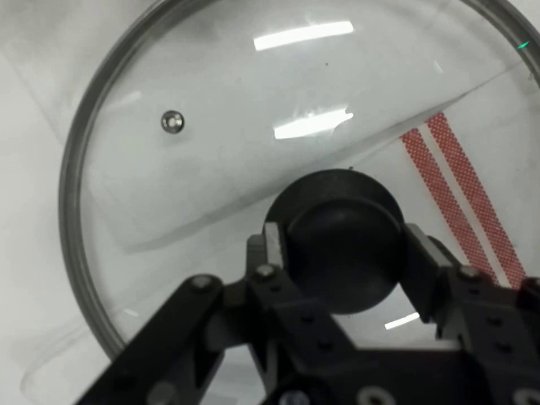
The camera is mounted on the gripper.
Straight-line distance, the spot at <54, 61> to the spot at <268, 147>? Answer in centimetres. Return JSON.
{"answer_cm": 11.3}
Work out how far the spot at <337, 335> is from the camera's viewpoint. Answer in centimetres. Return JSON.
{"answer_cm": 9.2}
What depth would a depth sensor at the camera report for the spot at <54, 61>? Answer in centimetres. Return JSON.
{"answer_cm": 20.1}
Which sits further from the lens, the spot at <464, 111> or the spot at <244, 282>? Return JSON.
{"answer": "spot at <464, 111>"}
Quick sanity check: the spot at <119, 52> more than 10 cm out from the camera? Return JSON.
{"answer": true}
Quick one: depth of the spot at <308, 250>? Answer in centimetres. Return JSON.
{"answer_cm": 15.0}
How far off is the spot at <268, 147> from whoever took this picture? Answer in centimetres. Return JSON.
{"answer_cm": 21.3}
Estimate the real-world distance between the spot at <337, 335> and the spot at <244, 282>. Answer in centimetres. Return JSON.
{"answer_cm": 4.3}
